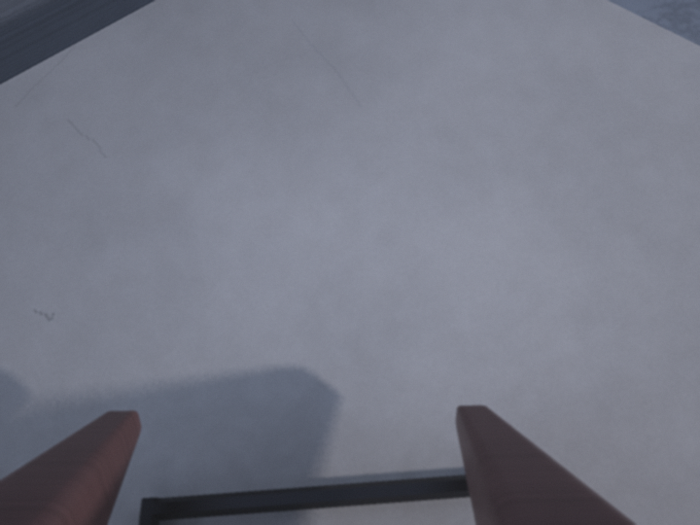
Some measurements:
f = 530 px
Q1. the spot at pixel <189, 66> further than 24 cm from cam
A1. no

Q2. For this image, determine the depth of the spot at pixel <535, 185>. Use centimeters. No need to be exact.
A2. 14

Q3. Can you estimate how far the spot at pixel <218, 86> is from the spot at pixel <535, 185> (centimeters)? No need to be exact.
A3. 10

Q4. Which of the spot at pixel <524, 65> or the spot at pixel <689, 519> is the shorter distance from the camera?
A4. spot at pixel <689, 519>

Q5. By how much does the camera's distance to the spot at pixel <218, 86> exceed its distance to the spot at pixel <115, 331> (centimeters)? No need to be exact.
A5. 4

Q6. Give an estimate of the distance between the spot at pixel <524, 65> and the spot at pixel <189, 66>. Use centimeters. No need to be exact.
A6. 11

Q7. Looking at this photo, what's the depth of the spot at pixel <600, 156> (centimeters)? No need to be exact.
A7. 15

